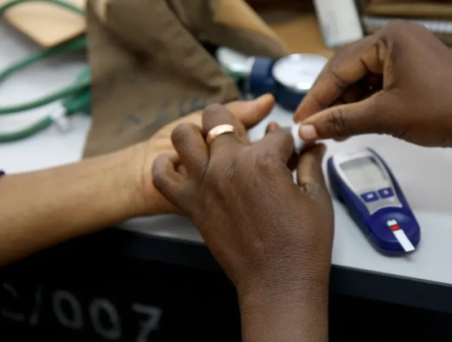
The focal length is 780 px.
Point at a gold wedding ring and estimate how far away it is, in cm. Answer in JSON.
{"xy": [219, 132], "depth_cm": 53.8}
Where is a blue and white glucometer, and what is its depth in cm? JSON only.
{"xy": [374, 200], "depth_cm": 53.3}
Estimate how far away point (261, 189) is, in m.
0.495
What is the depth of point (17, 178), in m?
0.572
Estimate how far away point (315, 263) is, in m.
0.488
